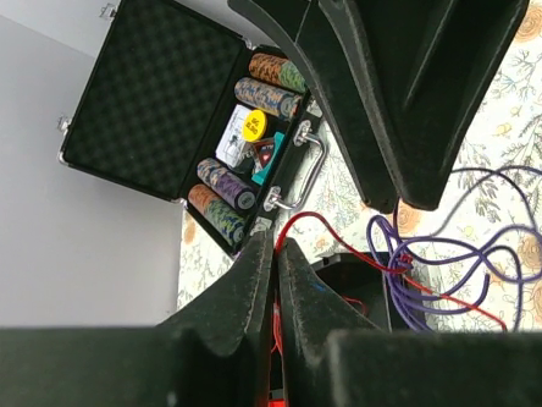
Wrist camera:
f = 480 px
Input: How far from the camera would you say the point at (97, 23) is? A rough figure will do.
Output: 82 cm
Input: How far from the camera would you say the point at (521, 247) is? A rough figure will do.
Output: 40 cm
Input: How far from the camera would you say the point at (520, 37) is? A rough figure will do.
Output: 44 cm
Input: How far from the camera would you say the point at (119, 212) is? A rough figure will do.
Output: 82 cm
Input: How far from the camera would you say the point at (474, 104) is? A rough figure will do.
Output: 17 cm
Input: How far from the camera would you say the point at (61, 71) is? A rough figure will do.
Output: 85 cm
